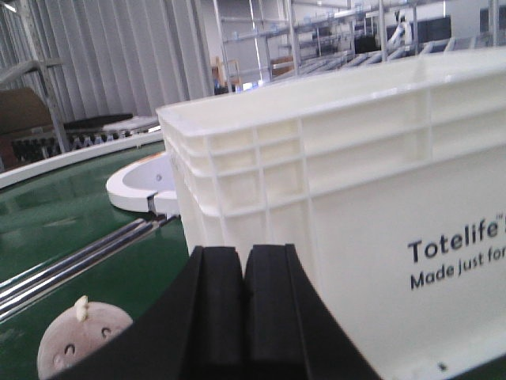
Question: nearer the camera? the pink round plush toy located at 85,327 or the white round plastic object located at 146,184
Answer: pink round plush toy

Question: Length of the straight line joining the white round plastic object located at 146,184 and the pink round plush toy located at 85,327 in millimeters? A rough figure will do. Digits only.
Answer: 818

